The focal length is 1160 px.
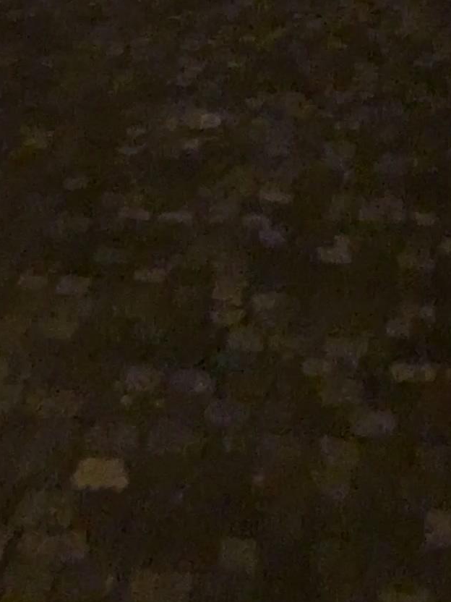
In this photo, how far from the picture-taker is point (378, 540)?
1.92m

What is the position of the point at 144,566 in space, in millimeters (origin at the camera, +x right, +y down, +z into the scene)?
(-127, 420, 1817)

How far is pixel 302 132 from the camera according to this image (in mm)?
3786

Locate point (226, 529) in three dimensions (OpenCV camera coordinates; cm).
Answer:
(0, 38, 191)

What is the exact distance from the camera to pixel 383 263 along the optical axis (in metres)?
2.92

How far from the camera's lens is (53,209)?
121 inches

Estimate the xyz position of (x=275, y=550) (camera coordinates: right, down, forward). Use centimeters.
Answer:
(8, 40, 187)

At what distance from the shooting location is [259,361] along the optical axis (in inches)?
95.6

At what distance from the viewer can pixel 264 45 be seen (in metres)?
4.67

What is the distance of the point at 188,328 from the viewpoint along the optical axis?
2529mm

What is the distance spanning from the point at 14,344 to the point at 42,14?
2778 mm

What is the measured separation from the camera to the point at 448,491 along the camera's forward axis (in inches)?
80.9

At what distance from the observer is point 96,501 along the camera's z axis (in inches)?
77.3
